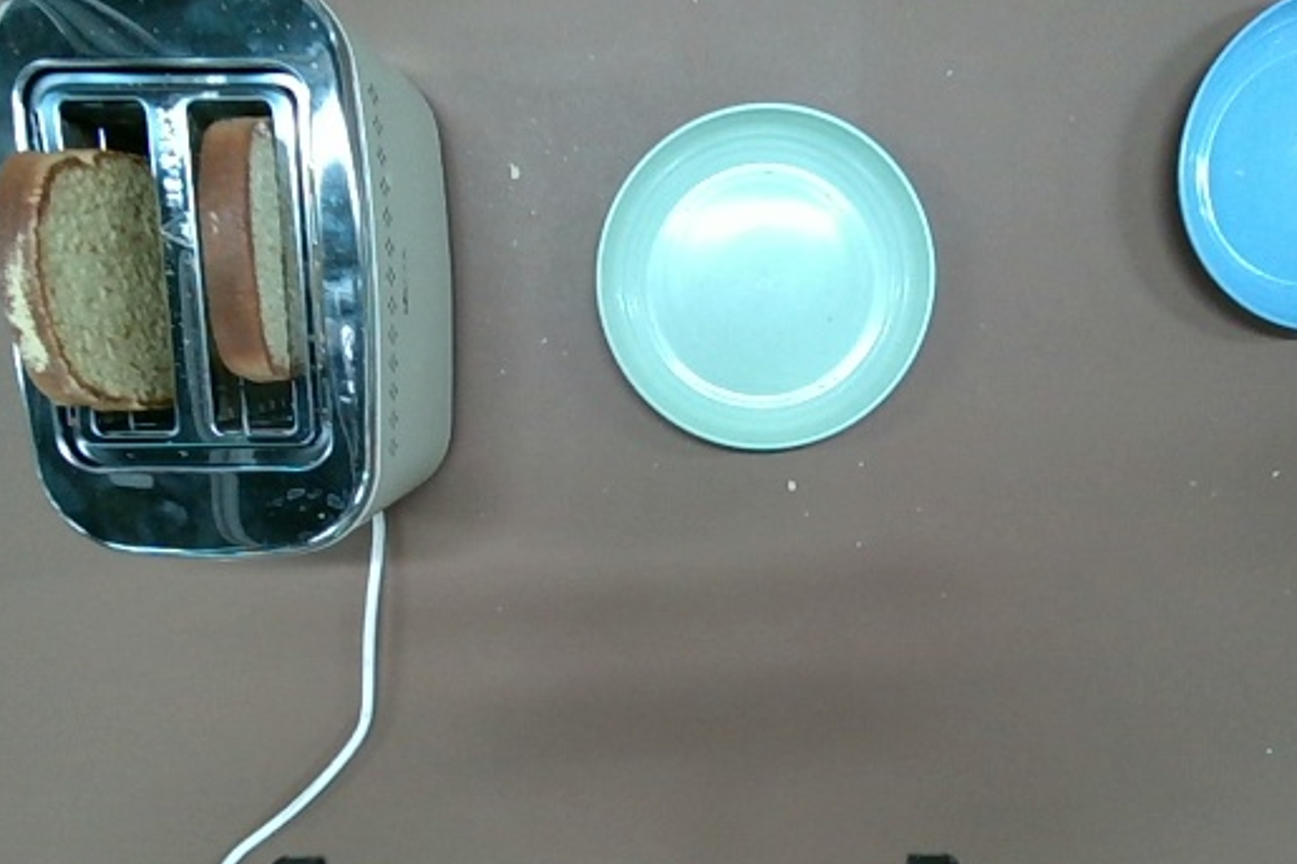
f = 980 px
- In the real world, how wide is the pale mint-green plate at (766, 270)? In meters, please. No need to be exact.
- 0.20 meters.
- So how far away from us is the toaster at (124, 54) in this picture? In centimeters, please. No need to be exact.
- 39 centimeters.
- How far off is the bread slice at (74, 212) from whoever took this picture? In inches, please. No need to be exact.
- 15 inches.
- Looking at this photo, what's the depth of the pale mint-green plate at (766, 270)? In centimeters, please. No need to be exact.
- 58 centimeters.
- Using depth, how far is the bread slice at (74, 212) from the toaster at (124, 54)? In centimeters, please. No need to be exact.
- 7 centimeters.
